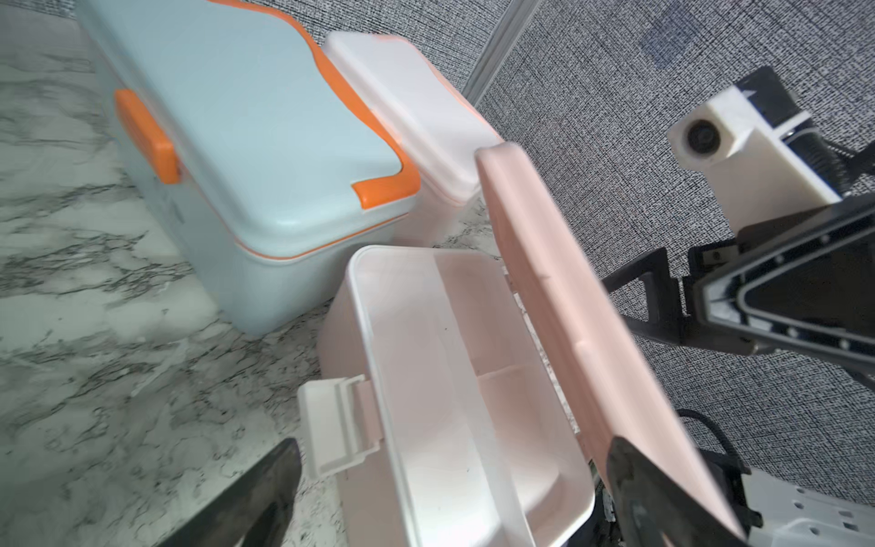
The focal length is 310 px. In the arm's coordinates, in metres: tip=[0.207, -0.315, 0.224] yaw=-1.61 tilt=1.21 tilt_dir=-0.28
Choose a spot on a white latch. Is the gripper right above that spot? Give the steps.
White latch: pixel (342, 436)
Spot straight below the gripper: (298, 503)
Gap right in the picture ≈ -0.009 m, after correcting for the viewing angle (in raw pixels, the point is right of the landing spot)
Gap up in the picture ≈ 0.021 m
Picture right, in the arm's axes = (cos(yaw), sin(yaw)) = (cos(-1.61), sin(-1.61)) = (-0.039, -0.999)
Picture up, in the arm's axes = (-sin(yaw), cos(yaw)) = (0.999, -0.039)
Move = gap right × picture right + gap up × picture up = -0.009 × (-0.039, -0.999) + 0.021 × (0.999, -0.039) = (0.021, 0.008) m
Goal = tip + move = (0.207, -0.315) + (0.021, 0.008) = (0.228, -0.307) m
Distance to move = √(0.021² + 0.008²) = 0.022 m
Lined up (within 0.02 m)? 0.022 ≥ 0.02, so no
